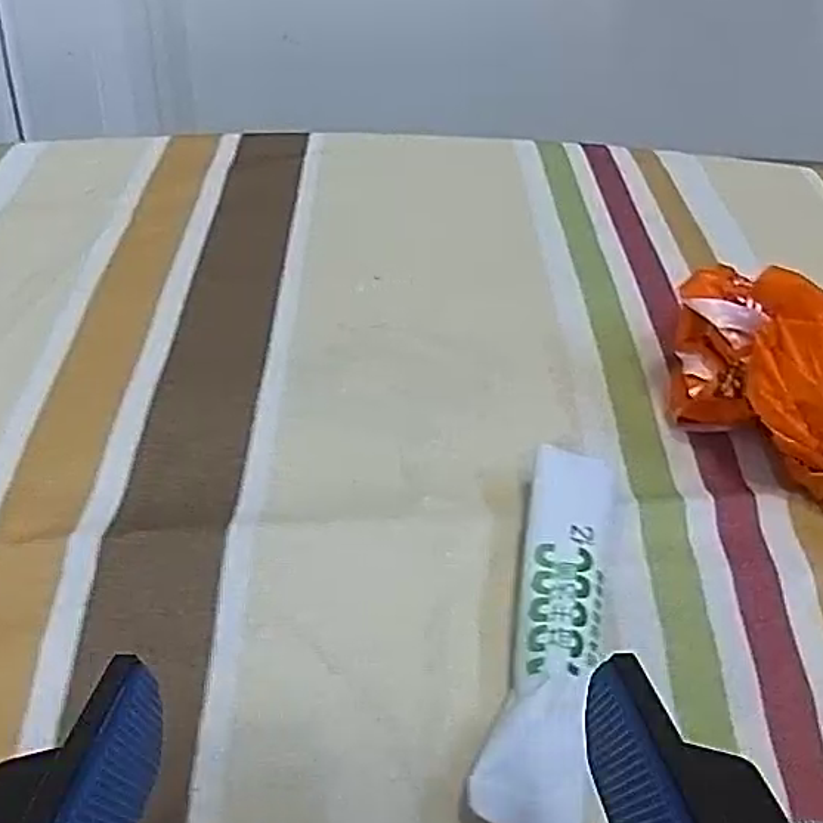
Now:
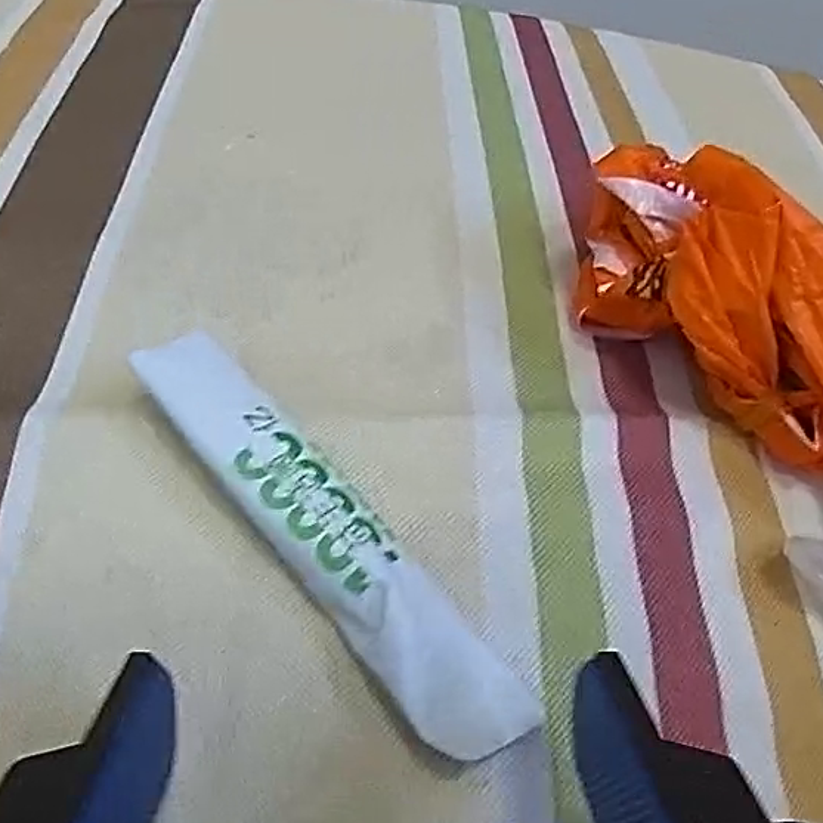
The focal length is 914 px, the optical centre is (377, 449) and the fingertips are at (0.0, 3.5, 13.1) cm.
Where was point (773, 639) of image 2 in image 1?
out of view
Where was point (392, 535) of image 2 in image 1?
[550, 604]
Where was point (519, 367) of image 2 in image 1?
[629, 462]
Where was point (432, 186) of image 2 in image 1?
[539, 316]
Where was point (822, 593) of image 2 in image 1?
out of view
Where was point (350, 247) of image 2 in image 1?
[483, 375]
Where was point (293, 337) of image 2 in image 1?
[449, 452]
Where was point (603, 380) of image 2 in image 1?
[699, 467]
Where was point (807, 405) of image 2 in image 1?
out of view
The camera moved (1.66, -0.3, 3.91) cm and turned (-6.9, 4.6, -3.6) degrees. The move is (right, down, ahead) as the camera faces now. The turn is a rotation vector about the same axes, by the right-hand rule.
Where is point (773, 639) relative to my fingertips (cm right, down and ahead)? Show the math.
Same point in image 1: out of view, so can't triangulate
Depth ≈ 15.3 cm
Right of the camera ≈ 7.2 cm
Down from the camera ≈ 3.5 cm
Offset = (right, down, depth) - fingertips = (7.2, 3.5, 15.3) - (0.0, 3.5, 13.1) = (7.2, 0.0, 2.2) cm
Is that point where the fingertips would close? no
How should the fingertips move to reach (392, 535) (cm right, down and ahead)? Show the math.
Same point in image 1: (550, 604)
Lens distortion: small
With the camera's turn undone = (550, 604) rotated by (6.9, -4.6, 3.6) degrees = (467, 499)
Parallax in x = 467 - 392 = 75 px
Pixels from centre = 467 - 377 = 90 px
Depth = (focal length × move right - pixels from centre × move ahead) / parallax = (914 × 1.66 - 90 × 3.91) / 75 = (1517.24 - 351.9) / 75 = 1165.34 / 75 = 15.5 cm
Right of the camera = (x - centre x) × depth / focal length = (392 - 377) × 15.5 / 914 = 0.3 cm
Down from the camera = (y - centre y) × depth / focal length = (535 - 449) × 15.5 / 914 = 1.5 cm
Offset = (right, down, depth) - fingertips = (0.3, 1.5, 15.5) - (0.0, 3.5, 13.1) = (0.3, -2.0, 2.4) cm
Is that point where the fingertips would close? no
